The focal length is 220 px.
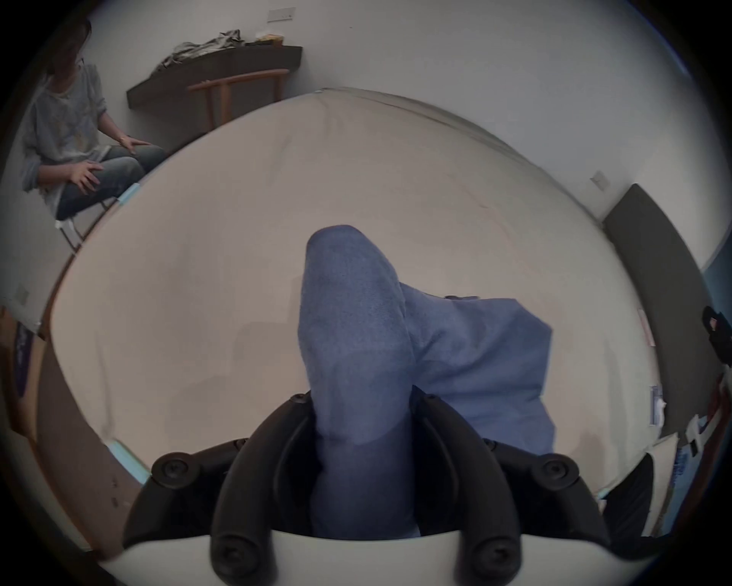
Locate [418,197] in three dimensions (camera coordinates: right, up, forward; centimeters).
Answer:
(8.0, 14.9, 30.5)

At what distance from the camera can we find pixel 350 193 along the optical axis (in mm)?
273

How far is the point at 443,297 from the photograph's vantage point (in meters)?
0.218

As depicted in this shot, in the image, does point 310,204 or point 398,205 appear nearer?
point 310,204

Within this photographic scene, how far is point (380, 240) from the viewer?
0.239m

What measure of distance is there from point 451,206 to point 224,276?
0.329 metres

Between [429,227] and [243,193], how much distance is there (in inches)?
9.97

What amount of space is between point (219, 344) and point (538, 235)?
0.564 m

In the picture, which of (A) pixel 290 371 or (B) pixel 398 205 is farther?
(B) pixel 398 205

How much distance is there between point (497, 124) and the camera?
814mm

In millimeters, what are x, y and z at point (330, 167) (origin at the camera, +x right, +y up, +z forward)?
(-56, 199, 302)

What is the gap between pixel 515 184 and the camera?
49.6cm

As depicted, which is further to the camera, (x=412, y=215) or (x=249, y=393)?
(x=412, y=215)

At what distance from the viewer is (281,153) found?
0.303 meters

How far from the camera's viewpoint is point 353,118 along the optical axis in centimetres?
46.8

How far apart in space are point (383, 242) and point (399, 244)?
1.9 cm

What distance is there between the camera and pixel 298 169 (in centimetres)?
28.3

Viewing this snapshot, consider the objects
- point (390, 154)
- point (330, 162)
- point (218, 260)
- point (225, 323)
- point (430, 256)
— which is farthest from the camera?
point (390, 154)

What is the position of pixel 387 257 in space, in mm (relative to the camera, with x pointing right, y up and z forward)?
(23, 39, 228)

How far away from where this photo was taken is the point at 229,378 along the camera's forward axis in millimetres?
144

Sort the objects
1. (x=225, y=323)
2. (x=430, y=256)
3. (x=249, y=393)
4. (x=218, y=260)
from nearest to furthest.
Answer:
(x=249, y=393), (x=225, y=323), (x=218, y=260), (x=430, y=256)

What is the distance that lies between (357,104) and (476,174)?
516 millimetres

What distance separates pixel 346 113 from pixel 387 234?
1.735 feet
